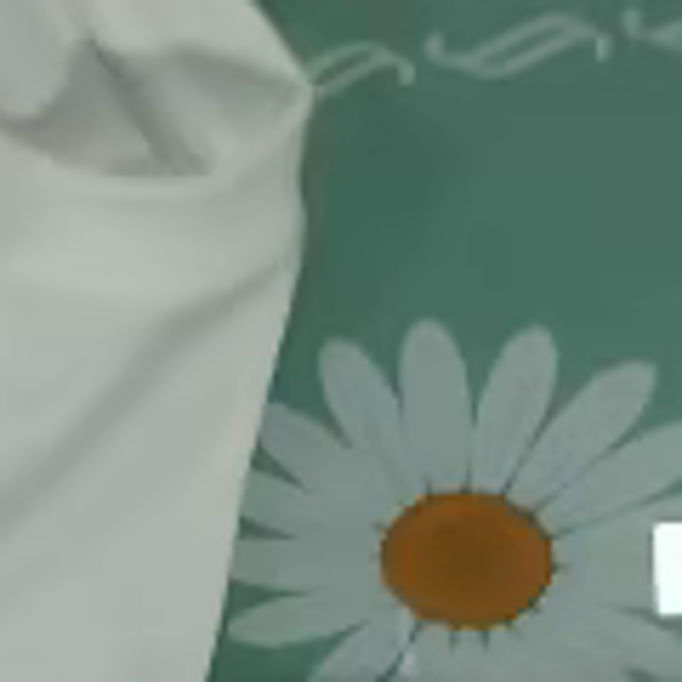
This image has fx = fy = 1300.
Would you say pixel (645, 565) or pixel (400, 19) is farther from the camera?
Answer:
That's pixel (645, 565).
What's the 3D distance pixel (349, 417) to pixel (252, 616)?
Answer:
It comes to 5.9 cm.
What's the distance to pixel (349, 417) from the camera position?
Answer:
About 28.4 cm.
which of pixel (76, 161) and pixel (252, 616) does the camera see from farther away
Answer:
It would be pixel (252, 616).
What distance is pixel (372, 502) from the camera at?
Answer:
I'd estimate 29.2 cm.
